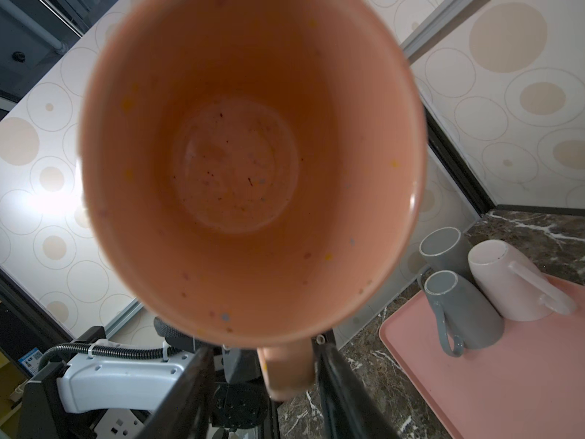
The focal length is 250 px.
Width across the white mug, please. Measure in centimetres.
8.2 centimeters
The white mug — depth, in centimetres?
36.3 centimeters
